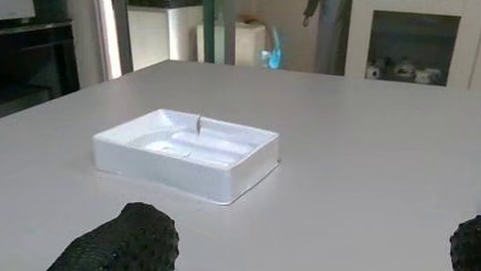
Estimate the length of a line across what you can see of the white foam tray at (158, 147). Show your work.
True span ≈ 17.0 cm
Opposite edges: (97, 133), (268, 173)
Apparent span = √((268 - 97)² + (173 - 133)²) = 176 px
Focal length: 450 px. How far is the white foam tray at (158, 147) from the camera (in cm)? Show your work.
Distance from the camera = focal length · true span / apparent span = 450 · 17.0 / 176 = 43.5 cm
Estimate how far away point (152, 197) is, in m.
0.377
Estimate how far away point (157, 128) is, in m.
0.479
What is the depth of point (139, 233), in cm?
8.6
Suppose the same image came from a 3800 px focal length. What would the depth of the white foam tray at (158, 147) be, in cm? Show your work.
Distance from the camera = focal length · true span / apparent span = 3800 · 17.0 / 176 = 367.0 cm
